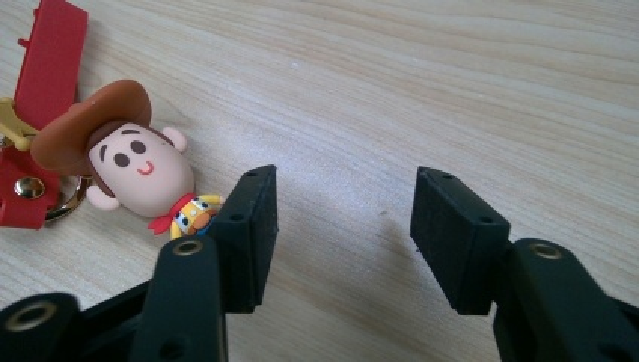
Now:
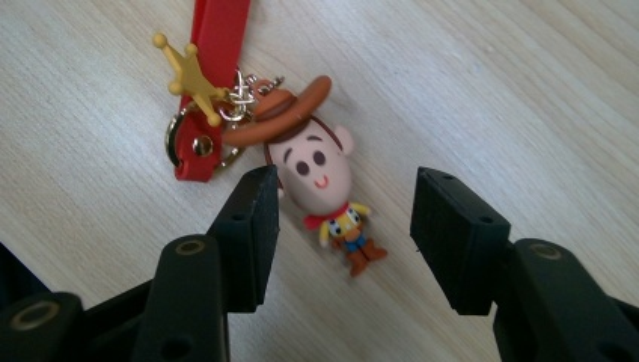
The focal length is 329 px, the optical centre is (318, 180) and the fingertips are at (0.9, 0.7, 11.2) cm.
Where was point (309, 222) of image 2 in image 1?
[158, 225]
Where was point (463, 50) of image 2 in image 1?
[280, 56]
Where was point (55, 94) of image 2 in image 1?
out of view
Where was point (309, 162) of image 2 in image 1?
[127, 153]
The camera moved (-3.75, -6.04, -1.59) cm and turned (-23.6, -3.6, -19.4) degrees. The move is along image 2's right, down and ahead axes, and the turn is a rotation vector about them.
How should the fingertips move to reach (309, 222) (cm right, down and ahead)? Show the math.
Match in image 1: (158, 225)
Lens distortion: small
With the camera's turn undone = (158, 225) rotated by (23.6, 3.6, 19.4) degrees = (191, 35)
Disparity in y = 35 - 222 = -187 px
Pixels from centre = 35 - 180 = -145 px
Depth = (focal length × move down - pixels from centre × move ahead) / disparity = (329 × (-6.04) - (-145) × (-1.59)) / (-187) = (-1987.16 - 230.55) / (-187) = -2217.71 / (-187) = 11.9 cm
Right of the camera = (x - centre x) × depth / focal length = (309 - 318) × 11.9 / 329 = -0.3 cm
Down from the camera = (y - centre y) × depth / focal length = (222 - 180) × 11.9 / 329 = 1.5 cm
Offset = (right, down, depth) - fingertips = (-0.3, 1.5, 11.9) - (0.9, 0.7, 11.2) = (-1.2, 0.8, 0.7) cm
Between the fingers? maybe
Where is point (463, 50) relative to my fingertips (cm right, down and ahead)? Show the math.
Match in image 1: (280, 56)
Lens distortion: small
With the camera's turn undone = (280, 56) rotated by (23.6, 3.6, 19.4) degrees = (377, -142)
Disparity in y = -142 - 50 = -192 px
Pixels from centre = -142 - 180 = -322 px
Depth = (focal length × move down - pixels from centre × move ahead) / disparity = (329 × (-6.04) - (-322) × (-1.59)) / (-192) = (-1987.16 - 511.98) / (-192) = -2499.14 / (-192) = 13.0 cm
Right of the camera = (x - centre x) × depth / focal length = (463 - 318) × 13.0 / 329 = 5.7 cm
Down from the camera = (y - centre y) × depth / focal length = (50 - 180) × 13.0 / 329 = -5.1 cm
Offset = (right, down, depth) - fingertips = (5.7, -5.1, 13.0) - (0.9, 0.7, 11.2) = (4.8, -5.8, 1.8) cm
Between the fingers? no
